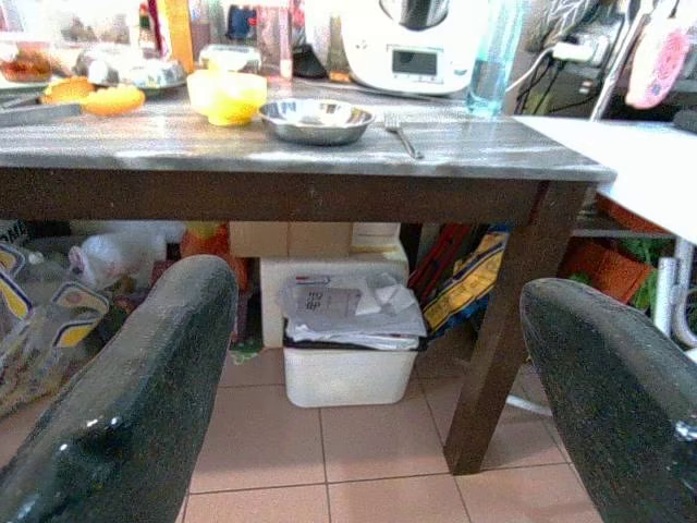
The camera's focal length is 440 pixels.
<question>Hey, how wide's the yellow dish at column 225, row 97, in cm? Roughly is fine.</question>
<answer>7 centimetres</answer>
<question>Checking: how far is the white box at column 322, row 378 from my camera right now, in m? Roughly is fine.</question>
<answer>1.03 metres</answer>
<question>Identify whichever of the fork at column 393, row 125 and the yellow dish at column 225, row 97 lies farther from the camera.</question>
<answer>the fork</answer>
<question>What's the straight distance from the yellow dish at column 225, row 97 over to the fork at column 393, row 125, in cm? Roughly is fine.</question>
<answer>24 centimetres</answer>
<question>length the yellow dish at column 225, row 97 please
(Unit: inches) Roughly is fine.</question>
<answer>4 inches</answer>
